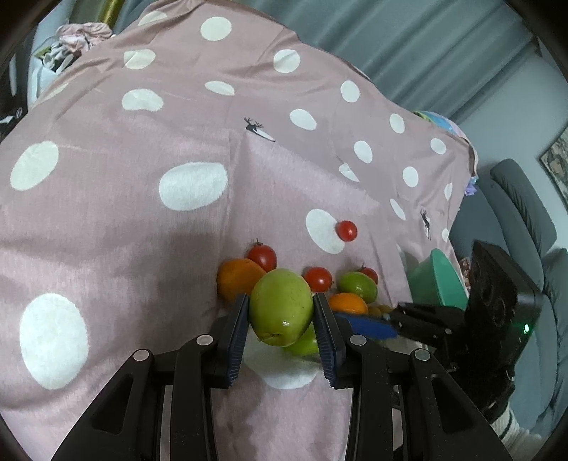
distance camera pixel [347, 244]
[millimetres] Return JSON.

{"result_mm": 308}

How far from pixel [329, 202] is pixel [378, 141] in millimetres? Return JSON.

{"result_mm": 394}

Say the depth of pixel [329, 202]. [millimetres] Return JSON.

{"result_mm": 328}

